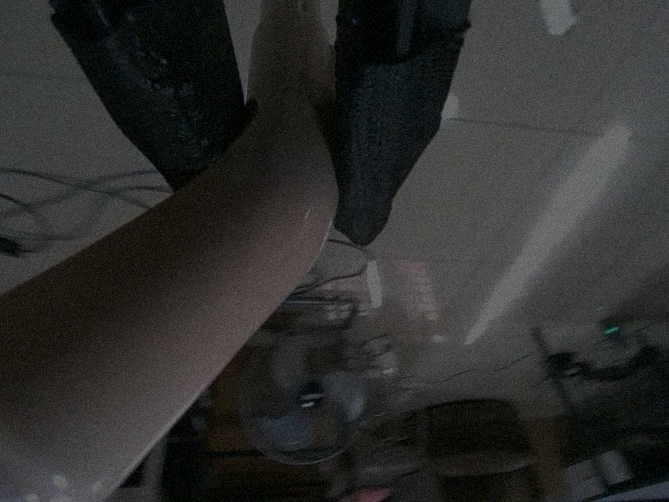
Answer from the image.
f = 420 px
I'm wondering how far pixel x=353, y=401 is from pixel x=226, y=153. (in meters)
1.383

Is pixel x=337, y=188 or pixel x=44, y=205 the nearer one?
pixel x=337, y=188

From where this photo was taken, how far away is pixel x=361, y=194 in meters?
0.067

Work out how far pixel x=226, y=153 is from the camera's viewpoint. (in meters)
0.069

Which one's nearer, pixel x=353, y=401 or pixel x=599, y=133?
pixel x=599, y=133

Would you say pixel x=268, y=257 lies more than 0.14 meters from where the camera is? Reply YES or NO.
NO.

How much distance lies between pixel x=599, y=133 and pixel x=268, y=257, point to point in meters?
1.191

